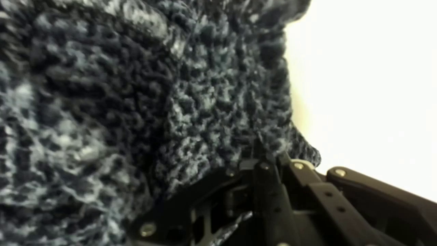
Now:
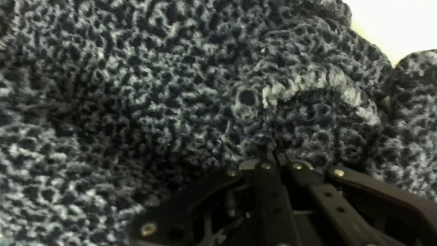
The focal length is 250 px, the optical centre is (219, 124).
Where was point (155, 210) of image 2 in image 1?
on the gripper
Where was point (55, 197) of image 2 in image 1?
out of view
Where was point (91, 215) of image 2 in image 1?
out of view
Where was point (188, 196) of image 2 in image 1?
on the gripper
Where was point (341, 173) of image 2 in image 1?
on the gripper
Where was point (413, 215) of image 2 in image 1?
on the gripper
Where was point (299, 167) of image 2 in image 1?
on the gripper
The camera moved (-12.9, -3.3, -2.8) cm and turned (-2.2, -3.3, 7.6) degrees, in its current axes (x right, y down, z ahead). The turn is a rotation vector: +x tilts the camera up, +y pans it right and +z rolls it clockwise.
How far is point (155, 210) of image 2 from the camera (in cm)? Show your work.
In image 1: it moves with the camera, so can't triangulate
Depth by eye ≈ 9.3 cm
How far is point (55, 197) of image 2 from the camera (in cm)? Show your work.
In image 1: out of view, so can't triangulate
Depth by eye ≈ 16.7 cm
